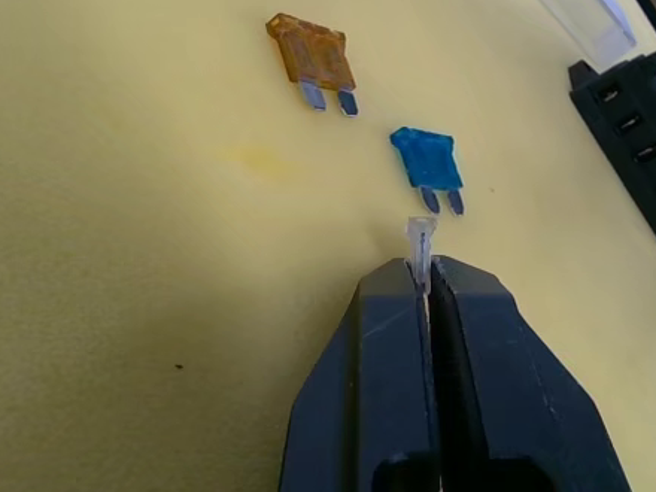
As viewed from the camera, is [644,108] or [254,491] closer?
[254,491]

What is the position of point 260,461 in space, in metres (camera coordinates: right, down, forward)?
(-0.009, 0.030, 0.082)

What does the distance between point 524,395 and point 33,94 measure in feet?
0.257

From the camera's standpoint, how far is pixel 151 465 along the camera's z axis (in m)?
0.074

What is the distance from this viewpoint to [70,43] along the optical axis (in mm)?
94

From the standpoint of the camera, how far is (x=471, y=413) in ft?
0.207

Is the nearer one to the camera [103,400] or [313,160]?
[103,400]

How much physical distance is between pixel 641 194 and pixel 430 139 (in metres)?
0.176

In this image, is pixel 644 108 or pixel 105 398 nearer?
pixel 105 398

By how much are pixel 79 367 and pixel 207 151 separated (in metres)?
0.043

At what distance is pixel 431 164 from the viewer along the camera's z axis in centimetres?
14.4

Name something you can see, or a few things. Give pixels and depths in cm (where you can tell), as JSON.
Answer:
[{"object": "tiny clear-grey fuse", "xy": [418, 236]}, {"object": "amber fuse", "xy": [313, 51], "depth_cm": 12.9}, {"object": "blue fuse", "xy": [427, 155], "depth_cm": 14.4}]

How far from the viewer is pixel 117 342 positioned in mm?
78

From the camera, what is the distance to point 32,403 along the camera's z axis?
2.76 inches

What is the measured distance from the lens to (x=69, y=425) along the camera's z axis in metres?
0.071

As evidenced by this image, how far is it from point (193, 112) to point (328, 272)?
0.121ft

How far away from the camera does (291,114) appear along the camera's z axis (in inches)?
4.75

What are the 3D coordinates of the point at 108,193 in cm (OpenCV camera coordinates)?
(-3.2, -0.8, 8.6)
